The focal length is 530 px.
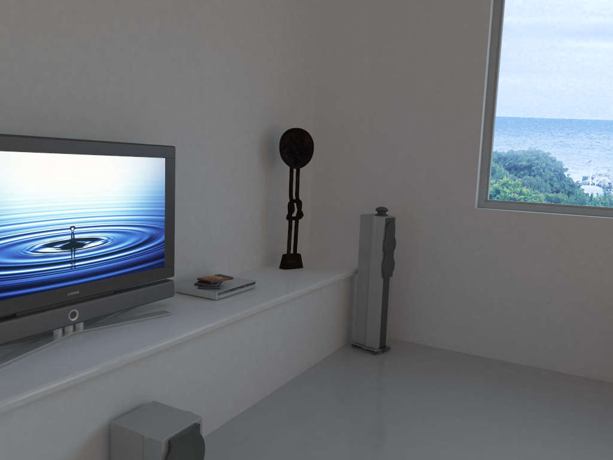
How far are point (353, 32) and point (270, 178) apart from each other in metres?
1.50

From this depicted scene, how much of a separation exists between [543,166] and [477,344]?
1.51 meters

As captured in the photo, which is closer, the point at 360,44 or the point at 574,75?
the point at 574,75

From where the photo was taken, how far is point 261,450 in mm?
2780

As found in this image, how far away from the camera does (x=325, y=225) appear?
491 cm

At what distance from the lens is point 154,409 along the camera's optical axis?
2391 millimetres

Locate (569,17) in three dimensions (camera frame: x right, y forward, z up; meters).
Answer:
(1.94, 3.93, 1.57)

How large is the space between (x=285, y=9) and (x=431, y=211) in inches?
80.0

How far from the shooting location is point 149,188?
9.37 feet

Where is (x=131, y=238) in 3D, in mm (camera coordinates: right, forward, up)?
(-916, 2777, -45)

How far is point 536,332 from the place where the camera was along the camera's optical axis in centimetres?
411

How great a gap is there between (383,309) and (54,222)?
2.67 metres

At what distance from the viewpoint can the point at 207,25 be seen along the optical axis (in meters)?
3.50

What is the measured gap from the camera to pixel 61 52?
8.51 ft

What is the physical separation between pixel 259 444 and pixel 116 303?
1061 millimetres

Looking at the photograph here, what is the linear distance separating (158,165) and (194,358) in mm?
1056

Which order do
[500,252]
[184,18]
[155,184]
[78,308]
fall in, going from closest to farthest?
[78,308]
[155,184]
[184,18]
[500,252]

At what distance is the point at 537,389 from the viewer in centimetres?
372

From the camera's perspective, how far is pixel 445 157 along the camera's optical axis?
14.2 ft

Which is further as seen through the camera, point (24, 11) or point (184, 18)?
point (184, 18)

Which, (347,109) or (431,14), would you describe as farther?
(347,109)

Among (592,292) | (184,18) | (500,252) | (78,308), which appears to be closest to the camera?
(78,308)

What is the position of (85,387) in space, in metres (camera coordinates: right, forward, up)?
(-0.90, 2.17, -0.64)
